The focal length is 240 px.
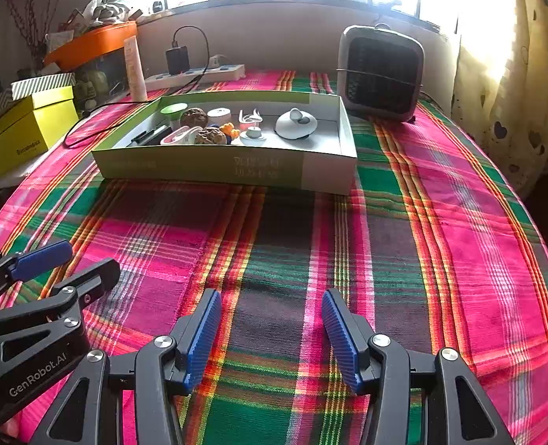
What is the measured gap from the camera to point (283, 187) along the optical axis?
18.5 centimetres

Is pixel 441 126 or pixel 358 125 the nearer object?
pixel 358 125

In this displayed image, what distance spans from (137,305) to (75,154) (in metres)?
0.305

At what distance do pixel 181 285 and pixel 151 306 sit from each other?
2.3 cm

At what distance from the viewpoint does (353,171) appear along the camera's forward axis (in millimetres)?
164

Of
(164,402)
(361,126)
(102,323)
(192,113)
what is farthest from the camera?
(361,126)

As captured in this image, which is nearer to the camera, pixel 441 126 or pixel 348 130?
pixel 348 130

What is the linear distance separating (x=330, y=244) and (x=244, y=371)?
0.092 metres

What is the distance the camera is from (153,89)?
1.502 ft

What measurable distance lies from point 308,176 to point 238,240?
0.069m

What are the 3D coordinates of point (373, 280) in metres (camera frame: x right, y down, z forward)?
(0.059, 0.034, 0.132)

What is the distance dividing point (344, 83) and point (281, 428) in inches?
14.15

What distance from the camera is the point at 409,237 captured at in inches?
6.07

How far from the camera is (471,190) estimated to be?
19.7 centimetres

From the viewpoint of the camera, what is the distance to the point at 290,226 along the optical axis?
0.162m

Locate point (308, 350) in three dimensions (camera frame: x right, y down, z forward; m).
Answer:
(0.017, 0.062, 0.106)

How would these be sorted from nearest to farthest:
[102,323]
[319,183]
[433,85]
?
1. [102,323]
2. [319,183]
3. [433,85]

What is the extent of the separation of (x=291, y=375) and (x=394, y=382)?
58 mm

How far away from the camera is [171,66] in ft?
1.441

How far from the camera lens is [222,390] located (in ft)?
0.299

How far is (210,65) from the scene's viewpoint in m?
0.447

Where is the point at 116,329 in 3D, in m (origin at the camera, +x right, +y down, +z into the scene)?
(-0.091, 0.061, 0.108)

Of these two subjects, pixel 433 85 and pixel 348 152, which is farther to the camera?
pixel 433 85
